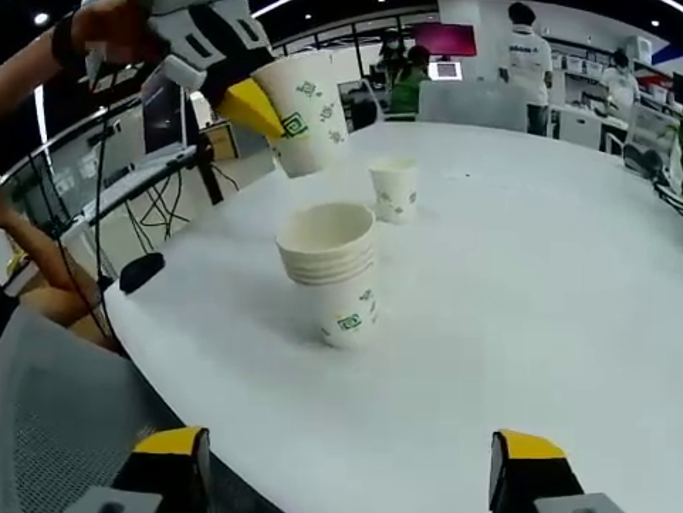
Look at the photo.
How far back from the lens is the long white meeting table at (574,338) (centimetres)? 21.2
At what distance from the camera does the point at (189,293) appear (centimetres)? 38.5
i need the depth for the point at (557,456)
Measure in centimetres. 6.2
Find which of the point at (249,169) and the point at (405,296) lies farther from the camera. point at (249,169)
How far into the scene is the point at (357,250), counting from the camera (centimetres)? 20.3
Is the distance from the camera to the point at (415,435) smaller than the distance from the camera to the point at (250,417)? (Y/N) Y.
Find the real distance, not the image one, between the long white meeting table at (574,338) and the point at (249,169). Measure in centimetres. 375.0
